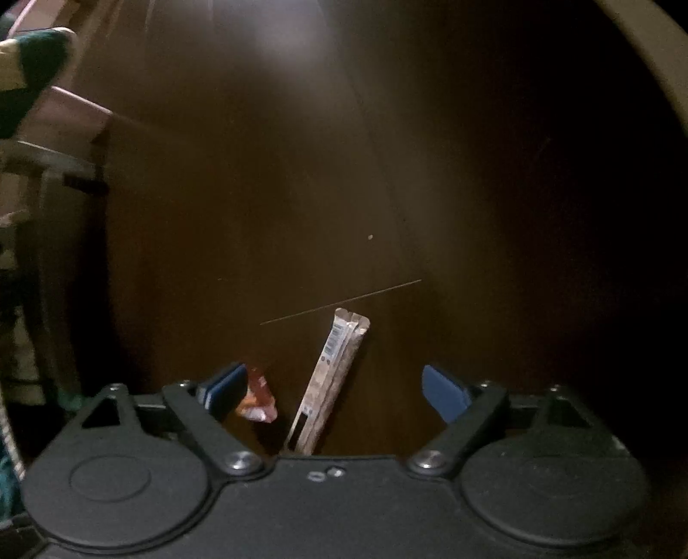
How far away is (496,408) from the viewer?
0.076 m

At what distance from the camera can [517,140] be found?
213 millimetres

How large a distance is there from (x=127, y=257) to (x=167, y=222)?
80 mm

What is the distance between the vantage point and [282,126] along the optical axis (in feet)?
0.890

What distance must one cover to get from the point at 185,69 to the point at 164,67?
0.192 feet

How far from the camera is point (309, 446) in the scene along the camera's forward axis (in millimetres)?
253

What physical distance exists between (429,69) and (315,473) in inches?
12.28

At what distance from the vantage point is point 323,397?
24.4 centimetres

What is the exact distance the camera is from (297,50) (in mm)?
266

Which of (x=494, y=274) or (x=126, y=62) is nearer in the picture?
(x=494, y=274)

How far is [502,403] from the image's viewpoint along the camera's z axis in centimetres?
7.9

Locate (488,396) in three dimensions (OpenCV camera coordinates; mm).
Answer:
(44, 30, 83)

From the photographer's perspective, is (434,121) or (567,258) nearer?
(567,258)

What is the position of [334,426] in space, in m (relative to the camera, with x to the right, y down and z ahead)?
(-0.002, 0.112, 0.253)

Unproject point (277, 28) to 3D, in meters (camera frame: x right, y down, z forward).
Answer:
(-0.069, -0.309, 0.274)

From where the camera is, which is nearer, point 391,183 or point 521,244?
point 521,244

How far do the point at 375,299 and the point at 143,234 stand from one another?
27.1 centimetres

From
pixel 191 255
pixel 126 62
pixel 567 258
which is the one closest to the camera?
pixel 567 258

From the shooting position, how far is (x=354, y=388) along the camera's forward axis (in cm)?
24.8

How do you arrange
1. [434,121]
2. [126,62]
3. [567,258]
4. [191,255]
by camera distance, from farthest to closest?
[126,62], [191,255], [434,121], [567,258]

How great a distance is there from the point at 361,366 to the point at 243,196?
18.3 cm

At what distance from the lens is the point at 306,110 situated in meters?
0.264

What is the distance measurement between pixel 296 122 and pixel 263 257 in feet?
0.427
